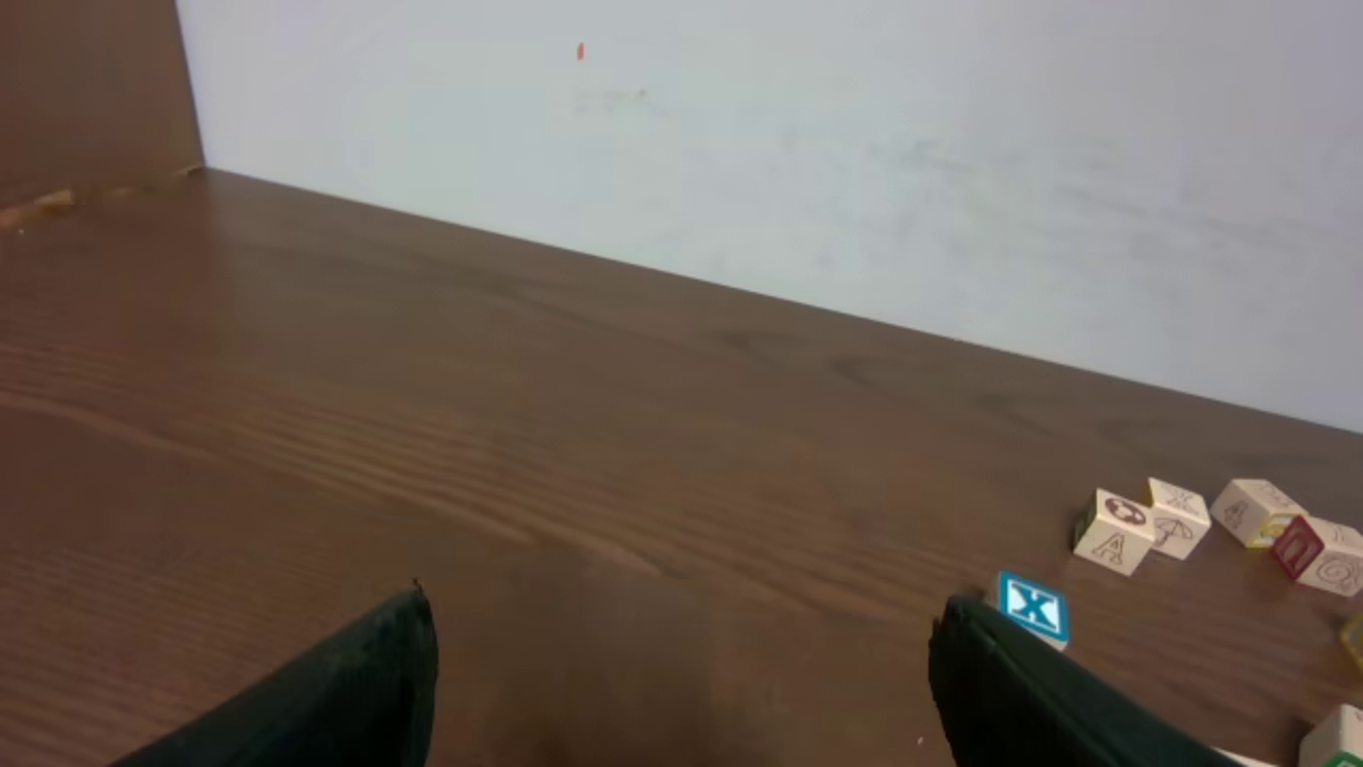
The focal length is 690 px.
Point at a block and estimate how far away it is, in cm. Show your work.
Position in the image: (1114, 531)
Edges: (1103, 563), (1128, 502)
Size in pixels = sqrt((1128 - 1103)^2 + (563 - 502)^2) = 66 px
Actual size: about 3.6 cm
Distance from the camera = focal length * actual size / size in pixels = 690 * 3.6 / 66 = 37.6 cm
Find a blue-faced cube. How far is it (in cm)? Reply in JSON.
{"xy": [1033, 606], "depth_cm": 30.2}
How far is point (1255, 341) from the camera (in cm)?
55.3
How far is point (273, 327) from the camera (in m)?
0.449
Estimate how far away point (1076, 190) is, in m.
0.525
